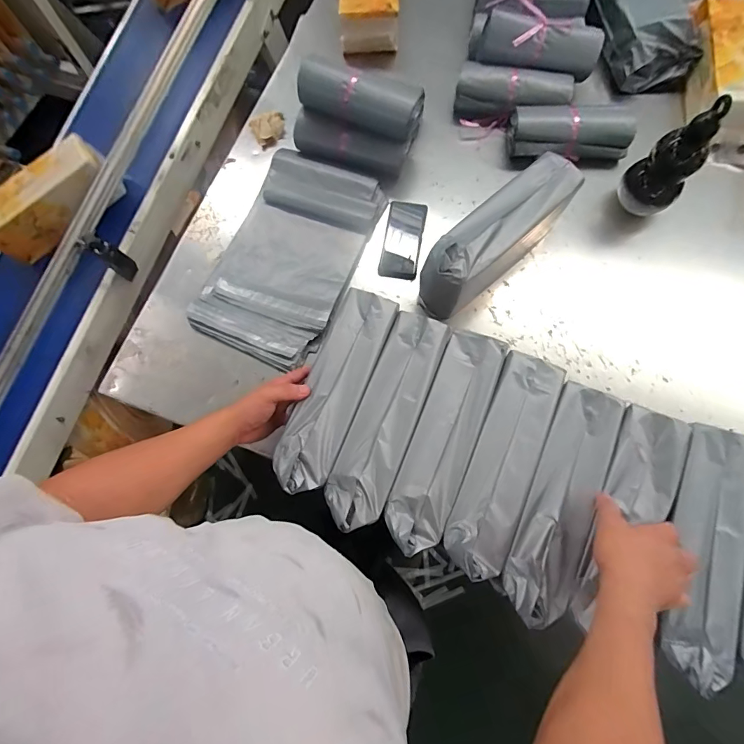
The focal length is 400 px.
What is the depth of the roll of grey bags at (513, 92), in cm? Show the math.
Opposite edges: (455, 88), (569, 103)
Physical size across the line of sight: about 24.9 cm
Size in pixels = sqrt((569 - 455)^2 + (103 - 88)^2) = 115 px
Distance = focal length * physical size / size in pixels = 400 * 24.9 / 115 = 86.6 cm
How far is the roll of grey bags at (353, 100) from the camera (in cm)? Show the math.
Opposite edges: (297, 76), (420, 118)
Physical size across the line of sight: about 25.6 cm
Size in pixels = sqrt((420 - 297)^2 + (118 - 76)^2) = 130 px
Distance = focal length * physical size / size in pixels = 400 * 25.6 / 130 = 78.8 cm
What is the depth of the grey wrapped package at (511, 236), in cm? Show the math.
Opposite edges: (419, 303), (576, 166)
Physical size across the line of sight: about 37.7 cm
Size in pixels = sqrt((576 - 419)^2 + (303 - 166)^2) = 208 px
Distance = focal length * physical size / size in pixels = 400 * 37.7 / 208 = 72.5 cm
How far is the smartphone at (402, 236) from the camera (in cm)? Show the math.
Opposite edges: (409, 202), (395, 278)
Physical size across the line of sight: about 15.8 cm
Size in pixels = sqrt((409 - 395)^2 + (278 - 202)^2) = 77 px
Distance = focal length * physical size / size in pixels = 400 * 15.8 / 77 = 82.1 cm
